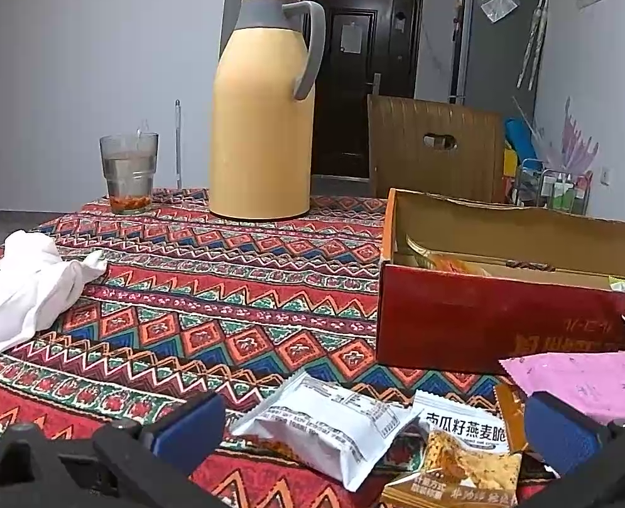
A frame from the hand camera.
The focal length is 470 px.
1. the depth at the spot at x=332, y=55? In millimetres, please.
4516
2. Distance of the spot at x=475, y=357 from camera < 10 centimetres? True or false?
False
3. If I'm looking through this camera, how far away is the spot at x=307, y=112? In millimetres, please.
579
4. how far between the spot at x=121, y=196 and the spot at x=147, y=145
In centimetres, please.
7.6
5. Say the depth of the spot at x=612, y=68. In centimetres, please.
163.7
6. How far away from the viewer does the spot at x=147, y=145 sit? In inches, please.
24.0
